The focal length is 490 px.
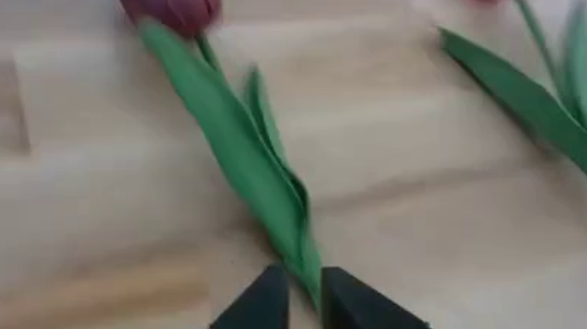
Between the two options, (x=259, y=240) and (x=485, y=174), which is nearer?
(x=259, y=240)

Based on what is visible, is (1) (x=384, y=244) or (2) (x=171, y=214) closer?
(2) (x=171, y=214)

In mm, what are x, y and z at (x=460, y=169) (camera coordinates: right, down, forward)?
(73, 3, 219)

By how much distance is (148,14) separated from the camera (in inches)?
6.77

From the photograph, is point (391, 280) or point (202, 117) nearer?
point (202, 117)

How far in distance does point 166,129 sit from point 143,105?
0.042 ft

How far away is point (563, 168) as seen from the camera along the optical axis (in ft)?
0.783

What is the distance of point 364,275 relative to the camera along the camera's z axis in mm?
188

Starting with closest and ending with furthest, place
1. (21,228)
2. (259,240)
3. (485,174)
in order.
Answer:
(21,228)
(259,240)
(485,174)

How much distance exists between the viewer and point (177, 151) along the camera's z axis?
181 mm

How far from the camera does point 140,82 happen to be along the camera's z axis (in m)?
0.185

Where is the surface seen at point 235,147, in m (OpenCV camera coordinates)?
(-0.020, -0.006, 0.166)

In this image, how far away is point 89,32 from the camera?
0.186 meters

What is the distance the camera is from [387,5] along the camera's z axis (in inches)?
9.35

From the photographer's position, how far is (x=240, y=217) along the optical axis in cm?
18.0

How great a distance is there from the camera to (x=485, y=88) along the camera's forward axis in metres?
0.240

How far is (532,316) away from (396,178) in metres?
0.082

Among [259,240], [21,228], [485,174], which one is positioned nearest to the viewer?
[21,228]

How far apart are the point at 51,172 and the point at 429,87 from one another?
0.164 metres

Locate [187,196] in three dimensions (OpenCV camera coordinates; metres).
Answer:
(-0.039, 0.012, 0.176)

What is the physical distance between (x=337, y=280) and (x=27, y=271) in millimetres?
111

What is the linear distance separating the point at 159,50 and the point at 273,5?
7.1cm

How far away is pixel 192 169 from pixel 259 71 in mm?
52
